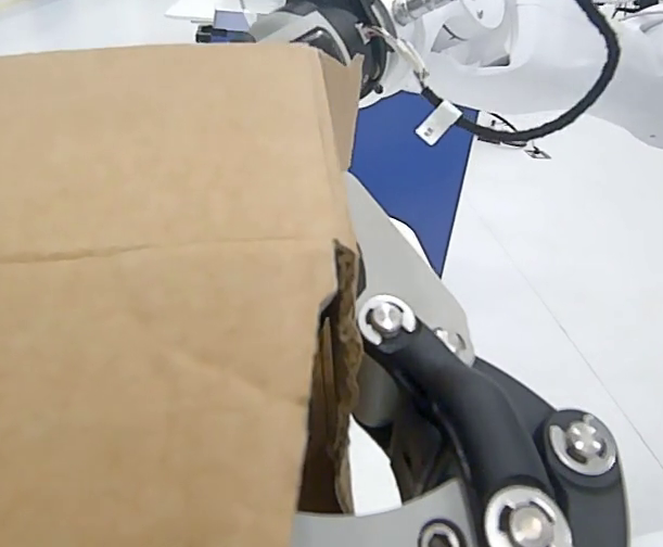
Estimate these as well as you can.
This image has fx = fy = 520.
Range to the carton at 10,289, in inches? 2.6 inches
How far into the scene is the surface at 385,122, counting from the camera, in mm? 1119 millimeters
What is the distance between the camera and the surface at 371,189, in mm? 1227 millimeters
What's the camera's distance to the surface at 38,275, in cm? 6.7 centimeters
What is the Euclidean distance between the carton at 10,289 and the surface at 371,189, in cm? 118.7 centimeters
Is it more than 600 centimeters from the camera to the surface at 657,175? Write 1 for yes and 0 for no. 0
